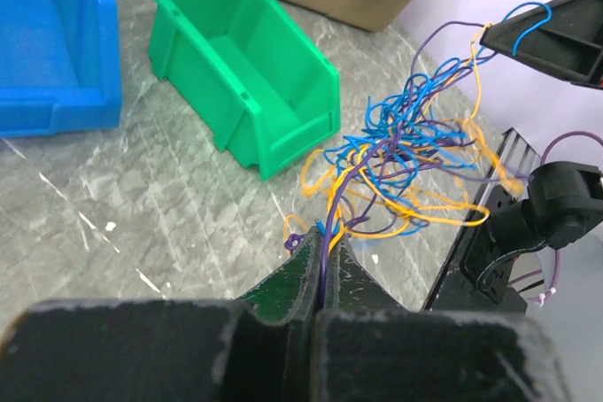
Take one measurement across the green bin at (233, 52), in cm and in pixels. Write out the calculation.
Actual size: about 13.0 cm
Opposite edges: (189, 102), (289, 17)
Size in pixels = sqrt((289 - 189)^2 + (102 - 17)^2) = 131 px
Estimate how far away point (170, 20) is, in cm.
30.8
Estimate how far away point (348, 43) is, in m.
0.568
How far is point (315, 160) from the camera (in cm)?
42.4
